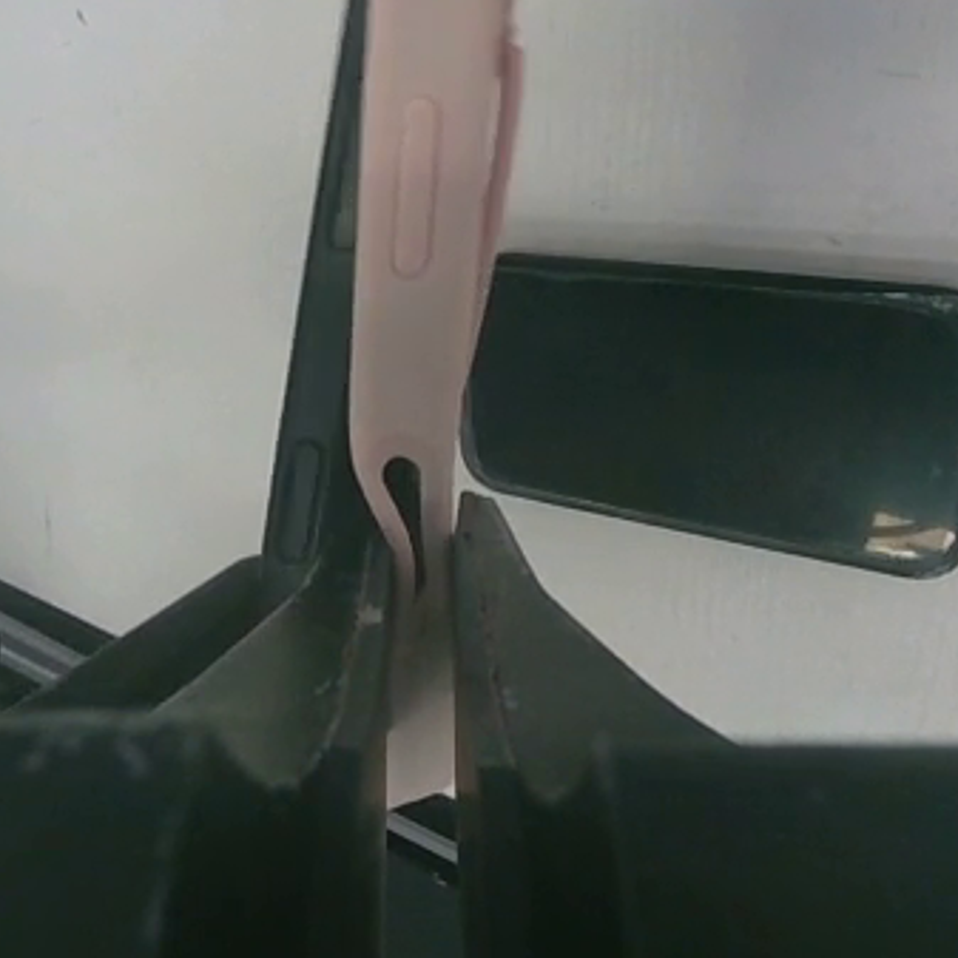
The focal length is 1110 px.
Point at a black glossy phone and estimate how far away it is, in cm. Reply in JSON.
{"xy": [746, 407], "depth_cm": 30.2}
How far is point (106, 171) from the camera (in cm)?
43.6
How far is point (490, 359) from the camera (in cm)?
34.4
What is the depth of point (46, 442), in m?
0.50
